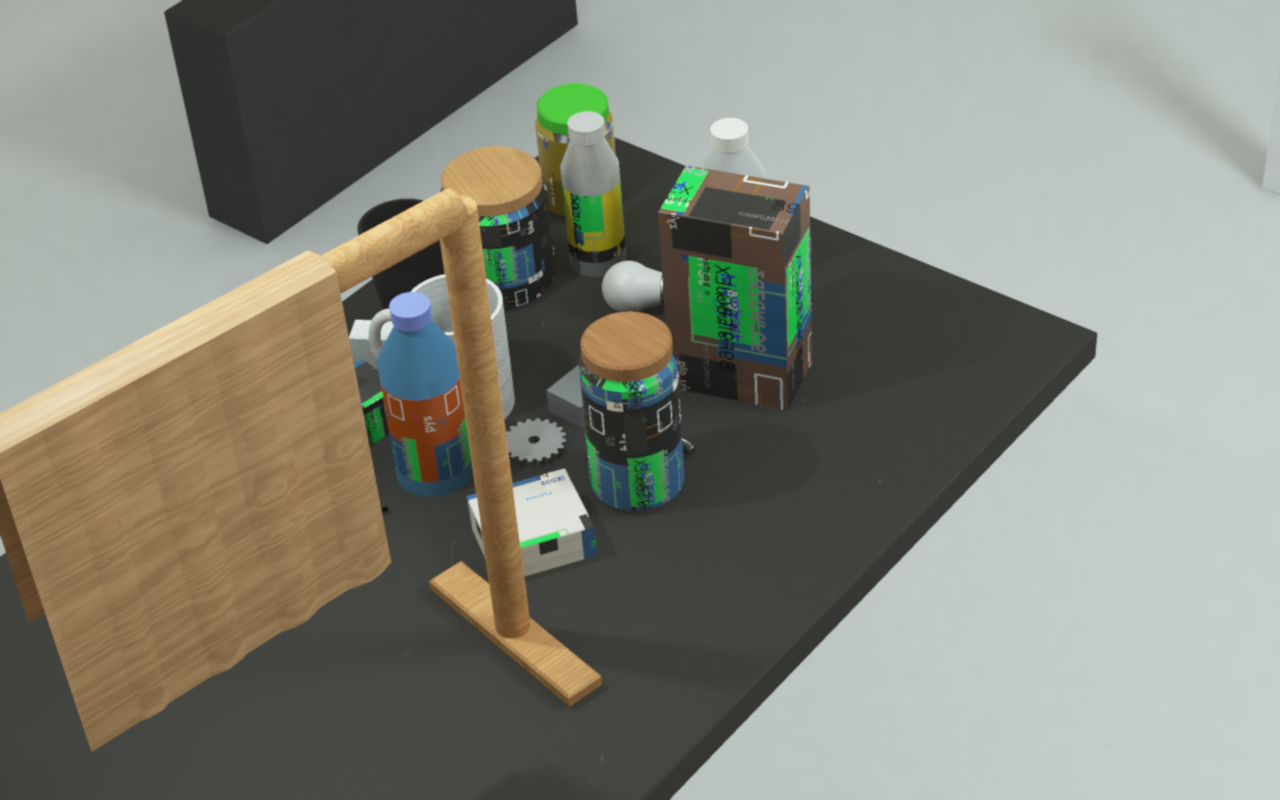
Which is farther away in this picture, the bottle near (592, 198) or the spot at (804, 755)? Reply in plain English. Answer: It's the spot at (804, 755).
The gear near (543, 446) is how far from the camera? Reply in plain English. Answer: 1.83 metres, roughly.
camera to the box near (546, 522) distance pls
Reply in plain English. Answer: That's 1.73 metres.
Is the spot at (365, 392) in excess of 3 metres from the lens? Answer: No
